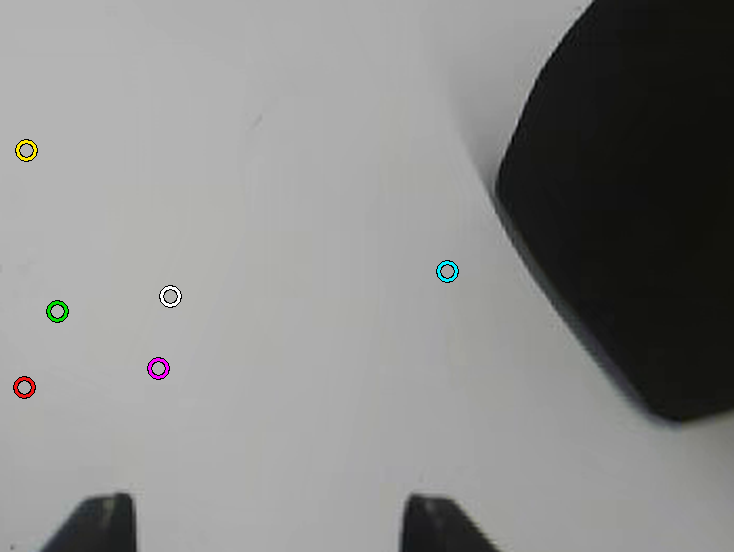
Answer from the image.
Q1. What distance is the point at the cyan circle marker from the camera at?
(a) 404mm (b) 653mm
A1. a

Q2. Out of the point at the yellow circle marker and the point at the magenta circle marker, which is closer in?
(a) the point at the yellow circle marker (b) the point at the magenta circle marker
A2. b

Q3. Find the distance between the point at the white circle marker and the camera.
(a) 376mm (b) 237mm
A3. a

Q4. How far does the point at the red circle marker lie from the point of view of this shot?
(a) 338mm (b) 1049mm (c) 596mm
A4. a

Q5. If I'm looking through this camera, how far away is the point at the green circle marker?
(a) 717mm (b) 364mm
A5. b

